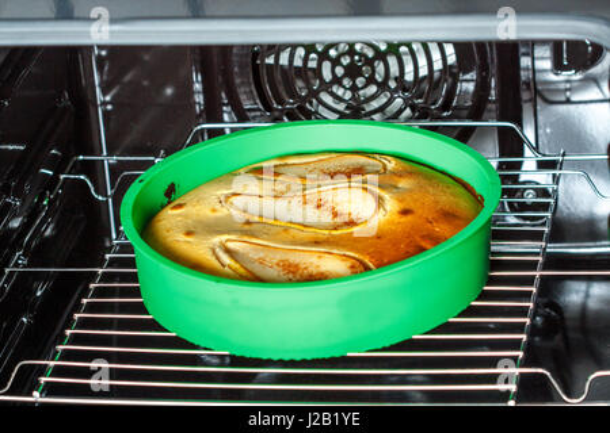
### Depth reading at the browned cake top at [312, 218] in mm? No need to be exact. Format: JSON
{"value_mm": 1016}

### Please estimate how far pixel [588, 217] lies from the green silicone baking pan at [327, 299]. Measure in mm. No need to be exact. Format: JSON
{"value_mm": 429}

### Pixel [411, 92] to the browned cake top at [312, 218], how far in mm? No need to be exact. Format: JSON
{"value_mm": 265}

### How far does the camera sit from the oven fan cover at [358, 83] in mm? No need to be exact. Format: JSON
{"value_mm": 1234}

### Along the viewing direction, how far away is the pear slice at [285, 261] in mm? No need to be exact. Format: JSON
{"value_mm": 960}

